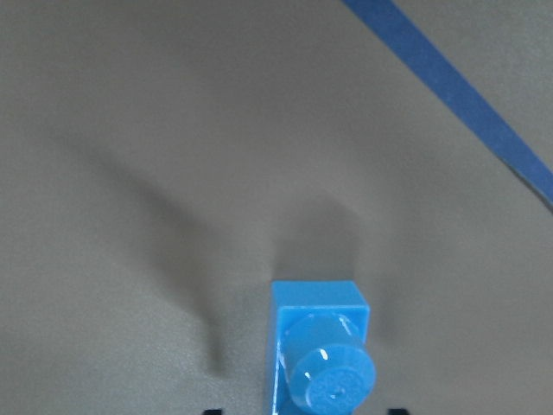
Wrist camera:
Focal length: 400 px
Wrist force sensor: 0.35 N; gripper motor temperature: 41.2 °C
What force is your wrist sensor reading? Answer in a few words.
0.35 N
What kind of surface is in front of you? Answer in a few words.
A plain, flat grey surface
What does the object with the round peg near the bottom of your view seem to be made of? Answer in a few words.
Shiny plastic
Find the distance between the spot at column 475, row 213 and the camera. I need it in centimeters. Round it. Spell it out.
Fifteen centimetres
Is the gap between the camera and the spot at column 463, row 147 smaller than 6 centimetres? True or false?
False
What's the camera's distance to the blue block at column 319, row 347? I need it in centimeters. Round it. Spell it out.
Eleven centimetres
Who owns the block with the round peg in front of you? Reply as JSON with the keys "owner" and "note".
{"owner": null, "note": "The photo doesn't show who owns it, so I can't tell."}
